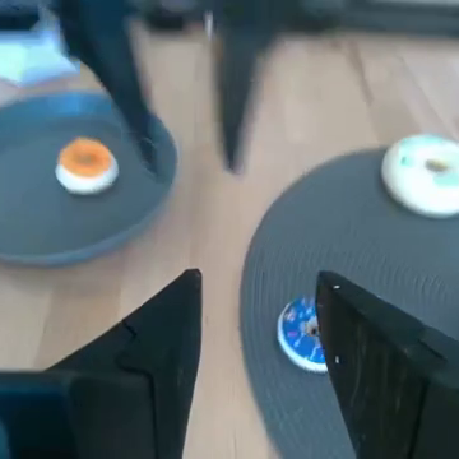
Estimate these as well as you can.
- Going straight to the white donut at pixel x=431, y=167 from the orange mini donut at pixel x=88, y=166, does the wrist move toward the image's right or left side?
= right
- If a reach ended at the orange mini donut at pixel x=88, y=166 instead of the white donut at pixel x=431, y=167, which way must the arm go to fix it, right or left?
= right
